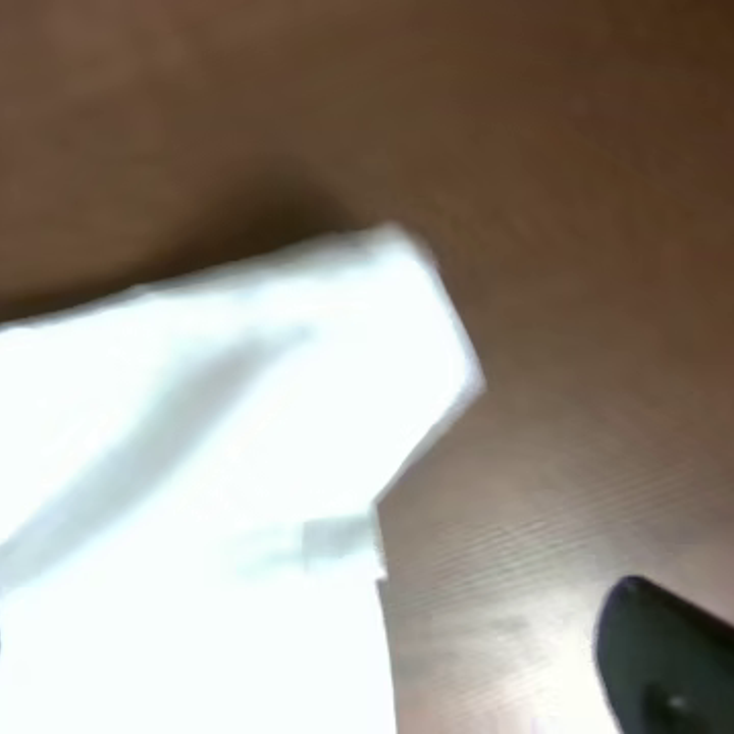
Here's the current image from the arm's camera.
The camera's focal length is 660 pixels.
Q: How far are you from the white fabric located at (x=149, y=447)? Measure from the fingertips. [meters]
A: around 0.178 meters
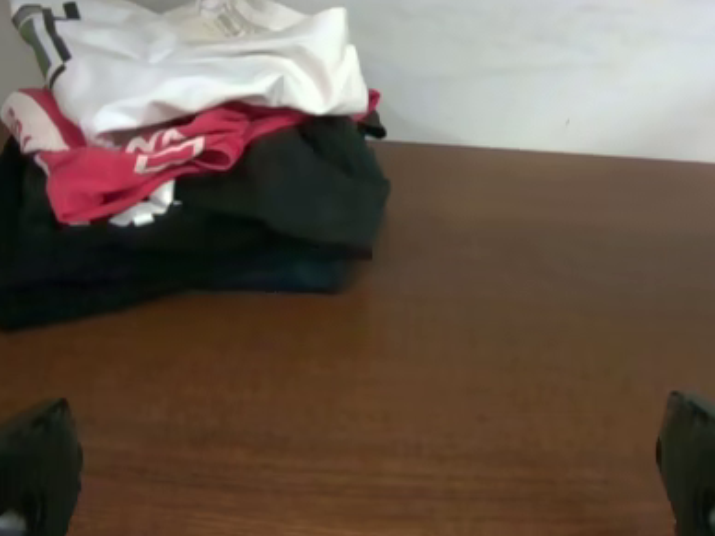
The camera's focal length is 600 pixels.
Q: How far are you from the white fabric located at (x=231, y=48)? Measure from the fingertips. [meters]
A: around 0.343 meters
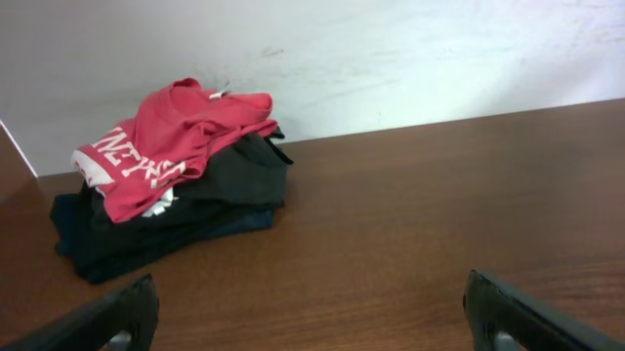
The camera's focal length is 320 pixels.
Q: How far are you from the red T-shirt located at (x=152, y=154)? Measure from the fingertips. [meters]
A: around 0.354 meters
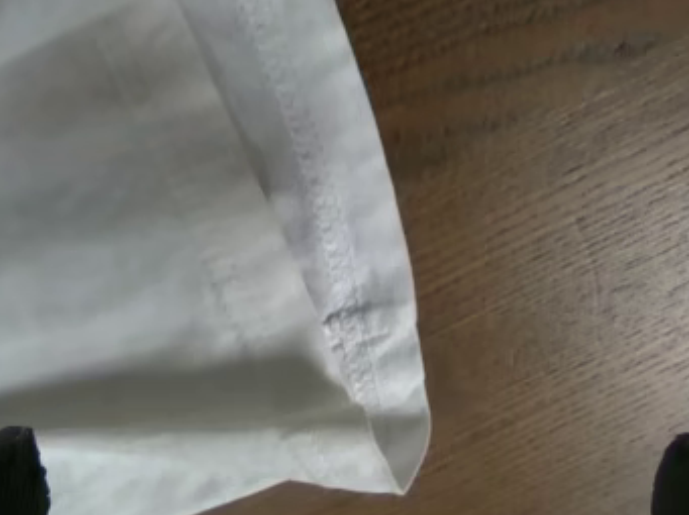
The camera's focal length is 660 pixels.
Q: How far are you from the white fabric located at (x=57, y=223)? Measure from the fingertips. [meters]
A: around 0.098 meters
